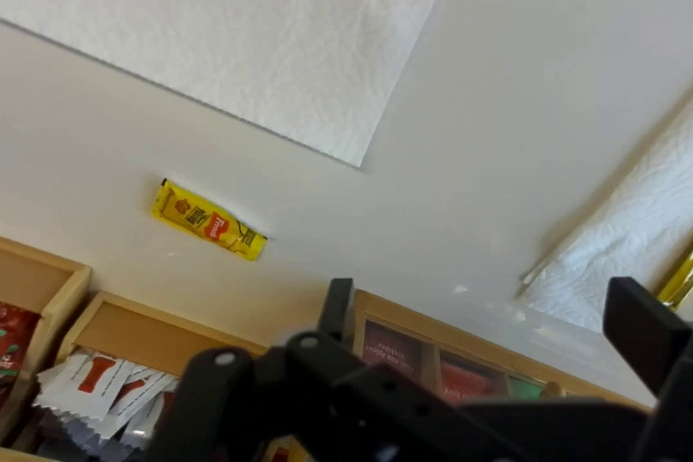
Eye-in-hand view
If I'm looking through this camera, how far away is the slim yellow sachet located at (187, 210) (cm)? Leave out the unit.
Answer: 32.3
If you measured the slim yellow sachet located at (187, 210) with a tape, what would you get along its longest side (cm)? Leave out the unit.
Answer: 7.8
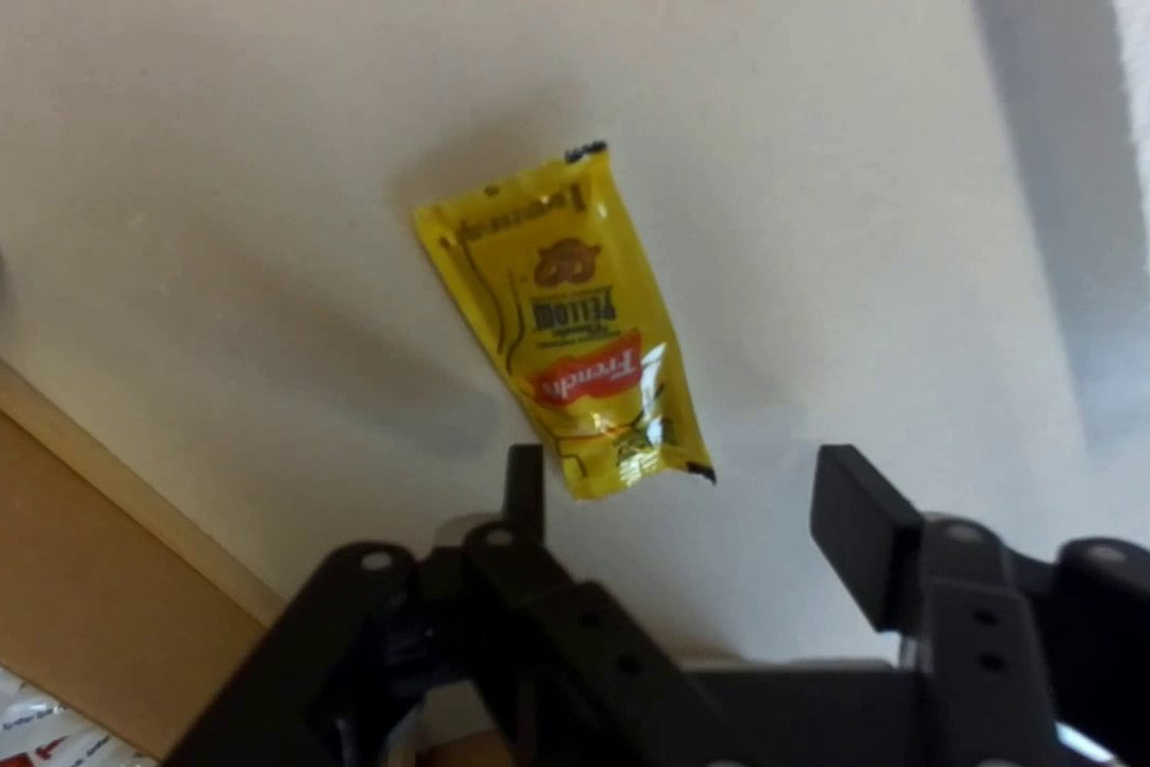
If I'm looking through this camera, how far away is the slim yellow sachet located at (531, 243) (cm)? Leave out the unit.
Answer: 13.8
